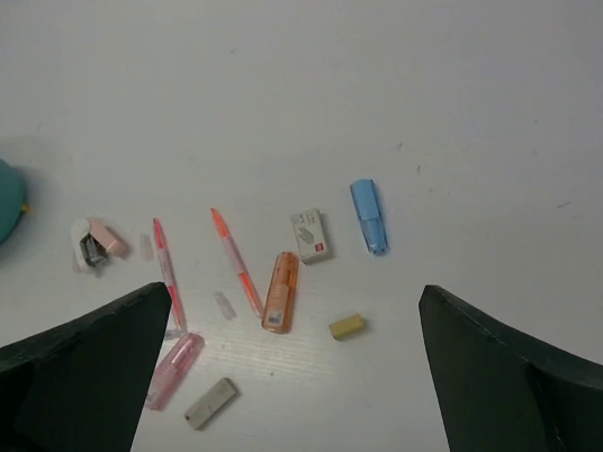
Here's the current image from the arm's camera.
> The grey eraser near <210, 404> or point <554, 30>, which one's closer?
grey eraser near <210, 404>
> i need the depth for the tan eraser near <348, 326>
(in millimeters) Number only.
416
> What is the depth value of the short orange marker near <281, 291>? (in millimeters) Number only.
451
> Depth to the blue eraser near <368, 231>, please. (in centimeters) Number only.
45.6
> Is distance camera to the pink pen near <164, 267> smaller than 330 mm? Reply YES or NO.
NO
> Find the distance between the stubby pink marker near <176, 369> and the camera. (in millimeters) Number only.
449
